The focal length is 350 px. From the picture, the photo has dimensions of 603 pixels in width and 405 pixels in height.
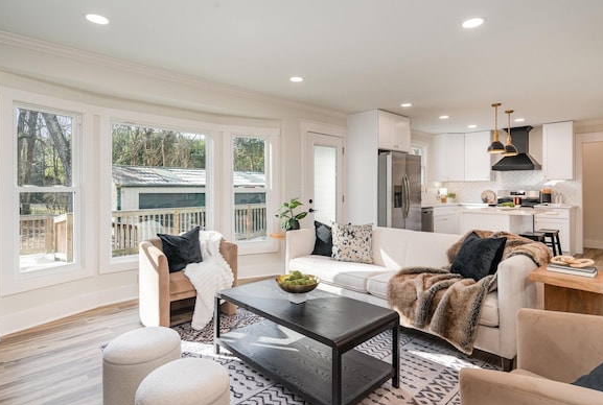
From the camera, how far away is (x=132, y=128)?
4.14 metres

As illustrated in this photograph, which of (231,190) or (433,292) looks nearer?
(433,292)

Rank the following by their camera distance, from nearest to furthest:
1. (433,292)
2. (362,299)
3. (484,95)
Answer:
(433,292)
(362,299)
(484,95)

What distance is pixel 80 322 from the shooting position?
3405mm

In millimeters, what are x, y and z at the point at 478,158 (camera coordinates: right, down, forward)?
(3805, -956, 7418)

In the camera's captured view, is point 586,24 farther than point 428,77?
No

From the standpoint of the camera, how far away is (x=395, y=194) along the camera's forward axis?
5.65m

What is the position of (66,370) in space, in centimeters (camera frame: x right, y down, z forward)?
(-164, 117, 254)

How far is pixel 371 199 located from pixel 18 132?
4.42 meters

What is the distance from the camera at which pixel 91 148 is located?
3.75 m

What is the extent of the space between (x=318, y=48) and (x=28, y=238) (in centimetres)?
323

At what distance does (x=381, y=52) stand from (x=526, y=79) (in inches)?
77.9

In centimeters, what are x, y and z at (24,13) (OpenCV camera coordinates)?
(-200, -137, 259)

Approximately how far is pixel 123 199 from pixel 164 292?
64.1 inches

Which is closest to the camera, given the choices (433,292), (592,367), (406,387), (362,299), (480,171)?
(592,367)

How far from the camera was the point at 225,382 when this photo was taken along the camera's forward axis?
1685 mm

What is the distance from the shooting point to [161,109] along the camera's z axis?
4.27 m

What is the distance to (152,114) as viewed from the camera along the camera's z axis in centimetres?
419

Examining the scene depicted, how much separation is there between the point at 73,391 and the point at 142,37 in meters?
2.66

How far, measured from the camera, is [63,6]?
249cm

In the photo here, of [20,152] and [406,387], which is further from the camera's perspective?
[20,152]

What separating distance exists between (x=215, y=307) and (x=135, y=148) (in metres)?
2.39

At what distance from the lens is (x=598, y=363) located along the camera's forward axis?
142cm
